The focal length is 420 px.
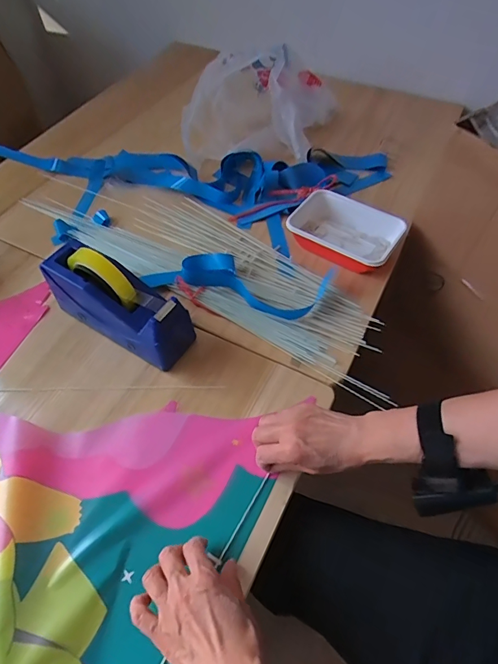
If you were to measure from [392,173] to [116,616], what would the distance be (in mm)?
821

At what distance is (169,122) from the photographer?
1.18 metres

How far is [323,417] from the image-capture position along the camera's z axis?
448 mm

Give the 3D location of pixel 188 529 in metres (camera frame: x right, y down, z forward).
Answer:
(-0.066, 0.217, 0.460)

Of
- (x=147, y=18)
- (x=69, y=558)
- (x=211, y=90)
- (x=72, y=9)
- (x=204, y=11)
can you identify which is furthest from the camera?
(x=72, y=9)

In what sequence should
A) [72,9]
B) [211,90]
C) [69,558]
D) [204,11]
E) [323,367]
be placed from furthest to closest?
[72,9] → [204,11] → [211,90] → [323,367] → [69,558]

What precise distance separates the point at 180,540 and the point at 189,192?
56.5 cm

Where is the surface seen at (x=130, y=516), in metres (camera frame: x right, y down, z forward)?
(-0.131, 0.203, 0.462)

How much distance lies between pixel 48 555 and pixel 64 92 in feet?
5.28

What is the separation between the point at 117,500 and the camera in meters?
0.47

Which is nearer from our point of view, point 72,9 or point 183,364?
point 183,364

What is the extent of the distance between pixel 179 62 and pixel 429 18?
2.450 ft

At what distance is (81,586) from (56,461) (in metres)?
0.14

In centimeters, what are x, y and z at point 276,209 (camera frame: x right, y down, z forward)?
(4.8, -21.4, 73.7)

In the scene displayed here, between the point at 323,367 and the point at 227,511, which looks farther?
the point at 323,367

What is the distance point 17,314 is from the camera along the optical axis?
63.0cm

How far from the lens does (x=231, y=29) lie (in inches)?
34.93

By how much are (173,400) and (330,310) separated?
0.26 meters

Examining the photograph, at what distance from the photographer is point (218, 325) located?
60.9 centimetres

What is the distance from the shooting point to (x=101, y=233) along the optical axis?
0.71m

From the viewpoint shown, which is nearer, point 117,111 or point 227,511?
point 227,511

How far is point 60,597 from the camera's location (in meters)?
0.41

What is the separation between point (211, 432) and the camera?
1.710ft
